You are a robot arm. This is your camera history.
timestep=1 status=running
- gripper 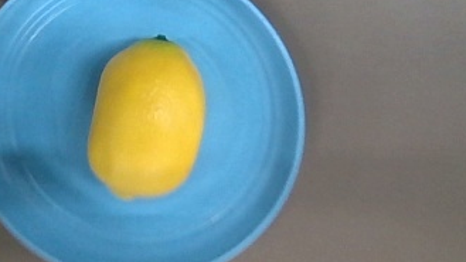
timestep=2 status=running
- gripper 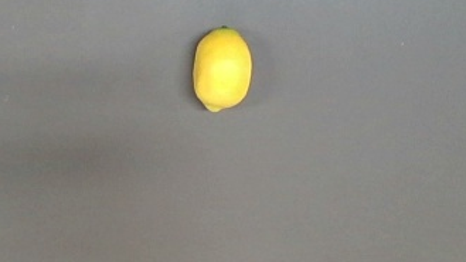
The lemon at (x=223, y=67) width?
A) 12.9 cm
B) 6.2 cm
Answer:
B
